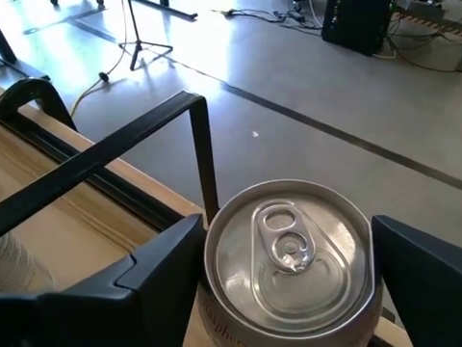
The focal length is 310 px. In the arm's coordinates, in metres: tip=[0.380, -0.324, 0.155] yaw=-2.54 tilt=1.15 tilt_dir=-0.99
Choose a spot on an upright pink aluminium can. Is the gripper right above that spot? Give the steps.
Upright pink aluminium can: at (286, 257)
Where the gripper would land: (296, 227)
Gap right in the picture ≈ -0.005 m
Gap up in the picture ≈ -0.017 m
Picture right, in the arm's axes = (cos(yaw), sin(yaw)) = (cos(-2.54), sin(-2.54)) = (-0.824, -0.566)
Picture up, in the arm's axes = (-sin(yaw), cos(yaw)) = (0.566, -0.824)
Move = gap right · picture right + gap up · picture up = -0.005 · (-0.824, -0.566) + (-0.017) · (0.566, -0.824) = (-0.006, 0.017) m
New position = tip + move = (0.380, -0.324) + (-0.006, 0.017) = (0.374, -0.307) m
Distance to move = √((-0.006)² + 0.017²) = 0.018 m
Lined up (within 0.02 m)? 0.018 < 0.02, so yes
